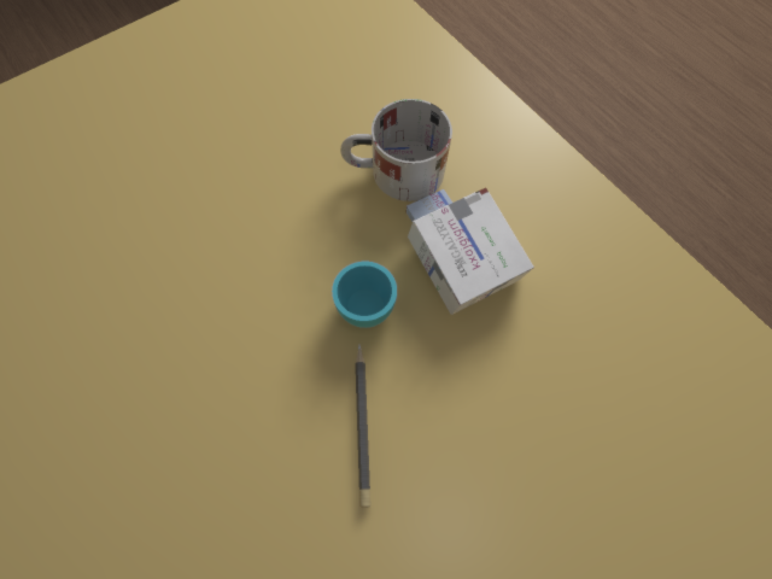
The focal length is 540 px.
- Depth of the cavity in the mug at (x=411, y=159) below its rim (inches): 2.2
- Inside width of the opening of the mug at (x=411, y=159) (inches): 2.7
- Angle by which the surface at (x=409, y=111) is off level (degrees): 90
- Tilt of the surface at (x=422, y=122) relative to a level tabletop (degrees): 89
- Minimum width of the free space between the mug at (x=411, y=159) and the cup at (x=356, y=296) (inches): 3.6
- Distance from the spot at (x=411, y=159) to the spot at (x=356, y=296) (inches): 6.2
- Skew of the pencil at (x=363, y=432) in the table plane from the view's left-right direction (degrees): 87
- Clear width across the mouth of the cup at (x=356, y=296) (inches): 1.8
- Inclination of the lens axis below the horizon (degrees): 66
